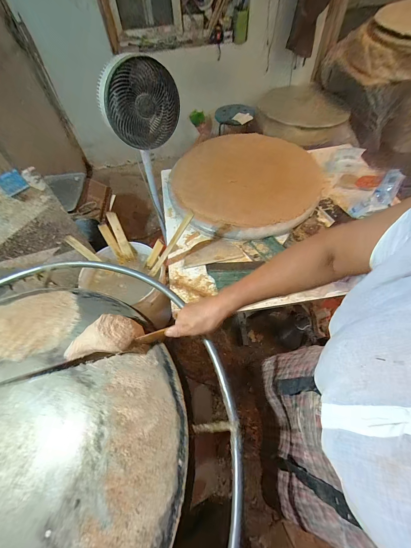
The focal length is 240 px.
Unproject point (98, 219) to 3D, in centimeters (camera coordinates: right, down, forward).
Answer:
(-52.2, -26.5, 118.9)

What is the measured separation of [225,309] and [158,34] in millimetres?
2492

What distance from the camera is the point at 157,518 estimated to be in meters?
0.364

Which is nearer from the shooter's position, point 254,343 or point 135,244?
point 135,244

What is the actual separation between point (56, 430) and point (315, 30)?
2.619 meters

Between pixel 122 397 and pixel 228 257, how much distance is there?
0.555 metres

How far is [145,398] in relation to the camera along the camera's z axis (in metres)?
0.451

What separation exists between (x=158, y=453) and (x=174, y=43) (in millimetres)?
2589

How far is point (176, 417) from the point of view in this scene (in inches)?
17.06

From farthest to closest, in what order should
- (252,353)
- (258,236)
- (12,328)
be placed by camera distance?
(252,353)
(258,236)
(12,328)

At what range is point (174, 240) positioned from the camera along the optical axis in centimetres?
75.3

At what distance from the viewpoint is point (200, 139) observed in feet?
7.330

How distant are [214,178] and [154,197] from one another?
1.502 ft

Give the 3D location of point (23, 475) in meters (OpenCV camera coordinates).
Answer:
(-0.295, 0.327, 0.393)

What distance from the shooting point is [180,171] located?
43.11 inches

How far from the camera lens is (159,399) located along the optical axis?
44.9 cm

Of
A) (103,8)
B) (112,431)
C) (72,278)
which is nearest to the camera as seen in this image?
(112,431)

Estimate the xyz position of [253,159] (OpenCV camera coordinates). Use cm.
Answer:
(21.2, -50.6, 107.0)

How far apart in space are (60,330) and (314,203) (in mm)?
957

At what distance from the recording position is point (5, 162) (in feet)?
3.981

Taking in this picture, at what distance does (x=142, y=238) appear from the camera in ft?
6.345

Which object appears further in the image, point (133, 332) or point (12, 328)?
point (12, 328)

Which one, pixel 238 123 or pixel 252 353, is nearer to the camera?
pixel 252 353
